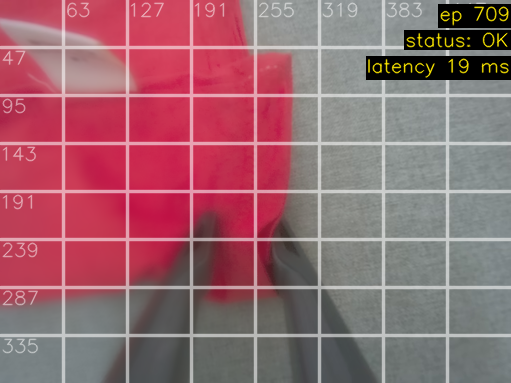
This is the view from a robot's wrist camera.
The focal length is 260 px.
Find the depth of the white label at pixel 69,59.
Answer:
0.090 metres.
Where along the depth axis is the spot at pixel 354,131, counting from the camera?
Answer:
0.103 metres.
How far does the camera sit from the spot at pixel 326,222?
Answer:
0.096 metres.
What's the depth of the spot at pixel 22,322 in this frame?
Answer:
0.093 metres.
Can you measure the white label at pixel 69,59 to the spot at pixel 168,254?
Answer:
0.077 metres.
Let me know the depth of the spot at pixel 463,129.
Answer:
0.102 metres.
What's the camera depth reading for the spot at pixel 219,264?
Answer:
0.100 metres.
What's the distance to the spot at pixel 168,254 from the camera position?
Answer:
0.101 metres.
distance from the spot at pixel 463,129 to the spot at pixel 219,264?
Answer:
0.108 metres.
